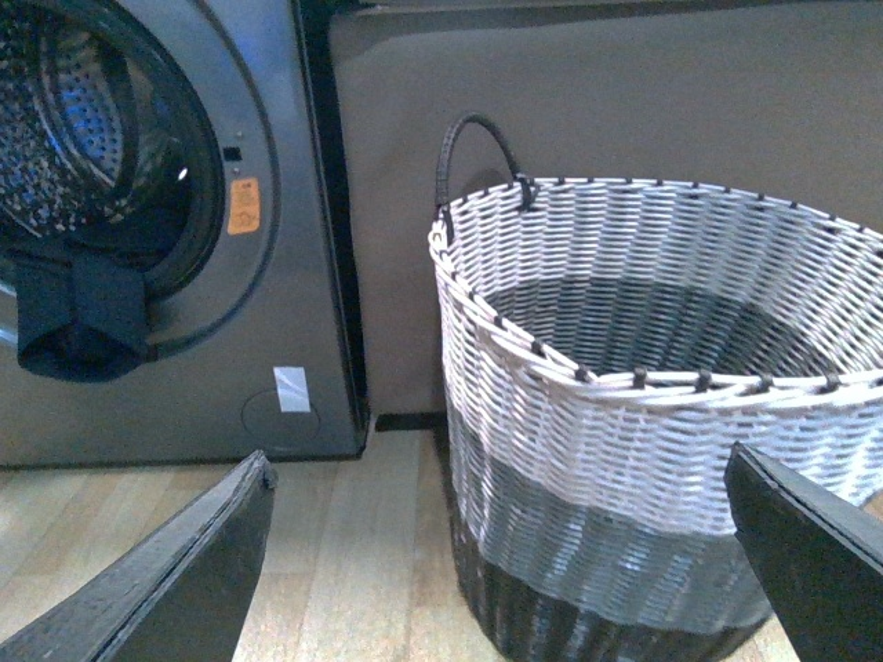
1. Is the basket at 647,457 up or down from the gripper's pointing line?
down
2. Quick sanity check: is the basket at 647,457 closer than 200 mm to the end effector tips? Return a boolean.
false
